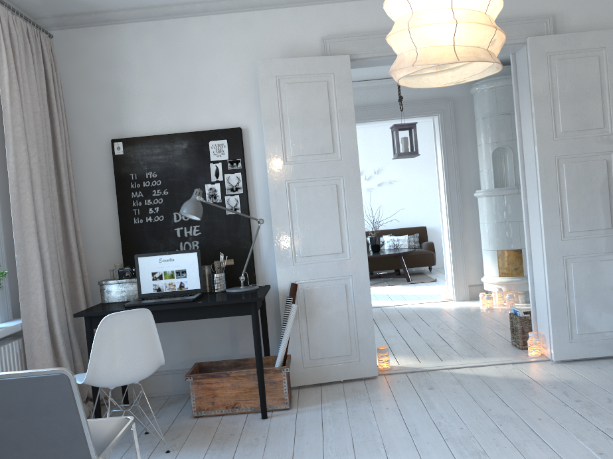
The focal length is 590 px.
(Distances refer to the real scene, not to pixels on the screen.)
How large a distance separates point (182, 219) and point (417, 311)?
3536 mm

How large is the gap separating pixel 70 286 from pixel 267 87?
6.36 feet

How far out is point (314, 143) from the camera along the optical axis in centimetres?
419

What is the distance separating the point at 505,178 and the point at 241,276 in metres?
4.06

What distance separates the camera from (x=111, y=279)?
406 cm

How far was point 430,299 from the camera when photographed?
7656 mm

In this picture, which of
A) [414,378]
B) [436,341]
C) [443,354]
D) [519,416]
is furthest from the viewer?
[436,341]

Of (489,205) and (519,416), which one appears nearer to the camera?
(519,416)

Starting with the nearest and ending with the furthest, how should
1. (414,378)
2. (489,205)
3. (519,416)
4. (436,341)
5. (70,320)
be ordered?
(519,416), (70,320), (414,378), (436,341), (489,205)

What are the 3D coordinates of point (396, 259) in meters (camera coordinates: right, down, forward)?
(1.58, 0.52, 10.35)

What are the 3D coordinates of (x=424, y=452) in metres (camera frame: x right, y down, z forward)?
(0.59, 1.11, 2.93)

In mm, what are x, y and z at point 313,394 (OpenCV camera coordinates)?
(50, 1135, 4027)

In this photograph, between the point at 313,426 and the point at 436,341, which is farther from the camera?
the point at 436,341

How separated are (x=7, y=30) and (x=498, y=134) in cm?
514

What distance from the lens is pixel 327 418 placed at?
353cm

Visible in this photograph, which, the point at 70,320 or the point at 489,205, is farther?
the point at 489,205

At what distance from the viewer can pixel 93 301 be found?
436cm

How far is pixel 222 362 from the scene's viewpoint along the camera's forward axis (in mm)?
4048

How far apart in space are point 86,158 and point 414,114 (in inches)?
168

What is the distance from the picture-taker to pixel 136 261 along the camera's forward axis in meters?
3.96

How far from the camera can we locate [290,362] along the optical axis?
3950 millimetres

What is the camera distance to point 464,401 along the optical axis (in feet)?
11.9

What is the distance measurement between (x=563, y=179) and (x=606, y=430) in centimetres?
187
